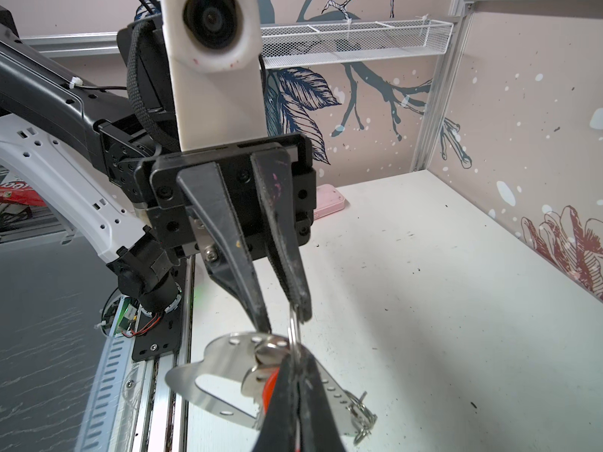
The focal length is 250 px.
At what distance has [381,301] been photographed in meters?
0.47

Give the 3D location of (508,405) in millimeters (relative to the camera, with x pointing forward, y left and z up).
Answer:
(350, -280, -227)

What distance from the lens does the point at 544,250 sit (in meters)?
0.56

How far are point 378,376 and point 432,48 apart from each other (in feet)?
2.17

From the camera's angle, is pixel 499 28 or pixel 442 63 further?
pixel 442 63

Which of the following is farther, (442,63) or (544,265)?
(442,63)

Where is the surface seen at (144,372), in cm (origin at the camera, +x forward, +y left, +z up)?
(39.1, 24.2, -21.1)

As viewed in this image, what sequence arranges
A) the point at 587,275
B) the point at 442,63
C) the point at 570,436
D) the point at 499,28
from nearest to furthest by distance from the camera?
the point at 570,436
the point at 587,275
the point at 499,28
the point at 442,63

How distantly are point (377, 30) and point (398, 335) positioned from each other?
0.59m

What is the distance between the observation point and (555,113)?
0.51 m

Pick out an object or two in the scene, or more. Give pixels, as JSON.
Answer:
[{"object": "red-orange tag", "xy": [270, 385]}, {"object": "split ring", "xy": [293, 332]}]

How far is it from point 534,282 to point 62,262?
0.98 metres

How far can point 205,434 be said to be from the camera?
0.34 metres

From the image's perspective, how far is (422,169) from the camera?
2.832 feet

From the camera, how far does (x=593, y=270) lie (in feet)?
1.62

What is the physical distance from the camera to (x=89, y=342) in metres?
0.43

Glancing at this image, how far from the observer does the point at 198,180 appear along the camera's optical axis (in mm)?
122

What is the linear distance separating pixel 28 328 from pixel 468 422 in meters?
0.71
